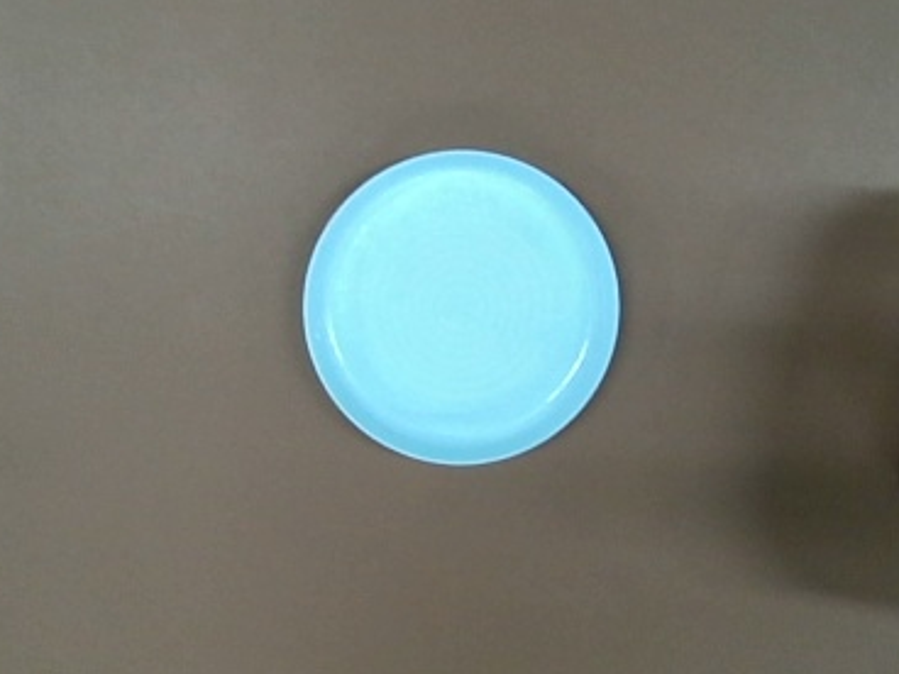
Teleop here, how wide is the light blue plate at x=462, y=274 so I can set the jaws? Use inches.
7 inches.

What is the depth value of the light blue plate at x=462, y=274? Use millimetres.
569 millimetres.

